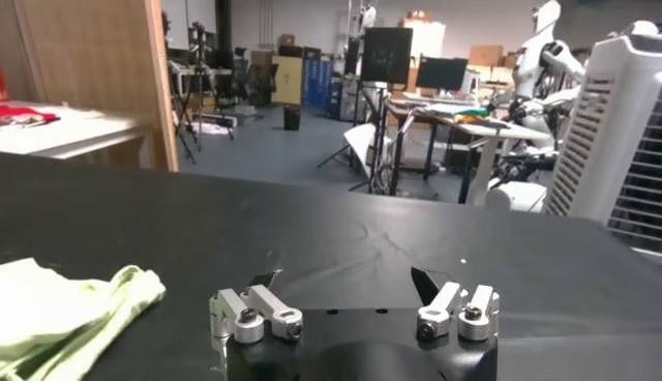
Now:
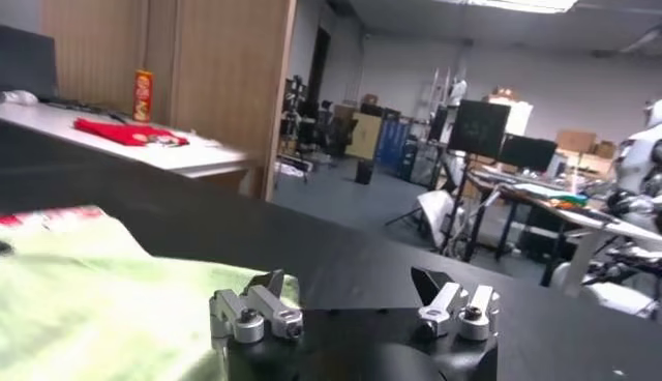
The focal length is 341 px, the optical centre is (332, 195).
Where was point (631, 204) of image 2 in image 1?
[526, 108]
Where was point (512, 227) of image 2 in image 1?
[435, 147]
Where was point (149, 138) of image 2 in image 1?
[2, 120]
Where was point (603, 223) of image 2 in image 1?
[497, 130]
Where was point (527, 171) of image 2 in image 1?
[442, 92]
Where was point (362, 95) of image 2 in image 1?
[278, 36]
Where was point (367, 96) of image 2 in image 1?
[283, 37]
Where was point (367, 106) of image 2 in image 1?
[285, 47]
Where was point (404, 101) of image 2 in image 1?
[323, 37]
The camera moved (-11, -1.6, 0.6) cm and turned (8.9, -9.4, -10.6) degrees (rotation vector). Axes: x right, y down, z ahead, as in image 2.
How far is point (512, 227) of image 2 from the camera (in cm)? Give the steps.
In image 1: (435, 147)
Lens distortion: small
Corrected for the turn = (435, 147) rotated by (-8.9, 9.4, 10.6) degrees = (502, 225)
Disparity in x = 502 - 512 = -10 px
Pixels from centre = 502 - 332 = 170 px
Depth = (focal length × move right - pixels from centre × move ahead) / disparity = (341 × (-11) - 170 × 0.6) / (-10) = (-3751 - 102) / (-10) = -3853 / (-10) = 385.3 cm
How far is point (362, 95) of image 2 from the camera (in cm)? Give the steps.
In image 1: (278, 36)
Lens distortion: small
Corrected for the turn = (278, 36) rotated by (-8.9, 9.4, 10.6) degrees = (359, 95)
Disparity in x = 359 - 362 = -3 px, too small to triangulate
Estimated depth ≈ 798.7 cm
